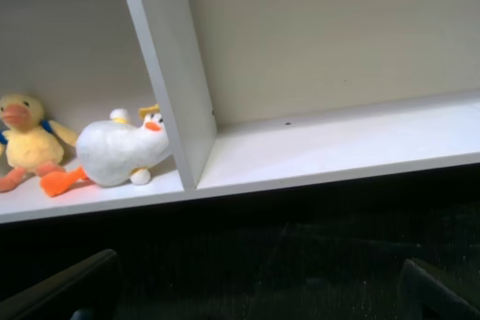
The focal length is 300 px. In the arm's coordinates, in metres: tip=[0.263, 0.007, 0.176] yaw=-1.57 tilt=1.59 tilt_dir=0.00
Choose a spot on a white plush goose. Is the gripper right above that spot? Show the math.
White plush goose: pixel (115, 155)
Going straight down, the gripper lands: below the picture
Offset right in the picture ≈ -0.177 m
Offset up in the picture ≈ 0.219 m
Picture right, in the arm's axes = (cos(yaw), sin(yaw)) = (cos(-1.57), sin(-1.57)) = (0.001, -1.000)
Picture up, in the arm's axes = (-sin(yaw), cos(yaw)) = (1.000, 0.001)
Move = offset right * picture right + offset up * picture up = -0.177 * (0.001, -1.000) + 0.219 * (1.000, 0.001) = (0.219, 0.177) m
Goal = tip + move = (0.263, 0.007) + (0.219, 0.177) = (0.482, 0.184) m
Distance to move = sqrt(0.219^2 + 0.177^2) = 0.282 m
Lined up (within 0.02 m)? 0.282 >= 0.02, so no
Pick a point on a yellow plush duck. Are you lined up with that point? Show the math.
Yellow plush duck: pixel (22, 140)
Going straight down, the gripper lands: below the picture
Offset right in the picture ≈ -0.338 m
Offset up in the picture ≈ 0.286 m
Picture right, in the arm's axes = (cos(yaw), sin(yaw)) = (cos(-1.57), sin(-1.57)) = (0.001, -1.000)
Picture up, in the arm's axes = (-sin(yaw), cos(yaw)) = (1.000, 0.001)
Move = offset right * picture right + offset up * picture up = -0.338 * (0.001, -1.000) + 0.286 * (1.000, 0.001) = (0.286, 0.338) m
Goal = tip + move = (0.263, 0.007) + (0.286, 0.338) = (0.549, 0.345) m
Distance to move = sqrt(0.286^2 + 0.338^2) = 0.443 m
Lined up (within 0.02 m)? 0.443 >= 0.02, so no
